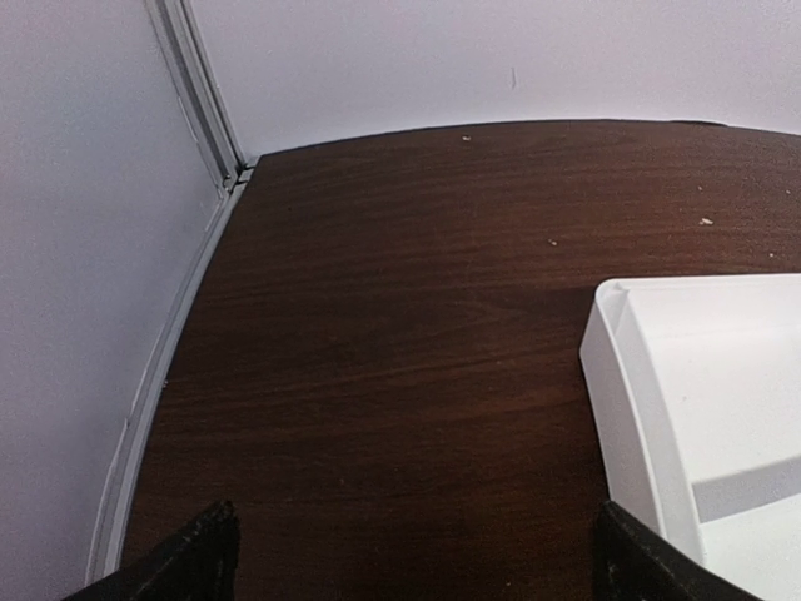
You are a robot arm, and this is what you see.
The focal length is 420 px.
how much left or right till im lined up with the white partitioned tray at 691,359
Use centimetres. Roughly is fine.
right: 14
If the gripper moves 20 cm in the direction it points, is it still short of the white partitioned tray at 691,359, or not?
no
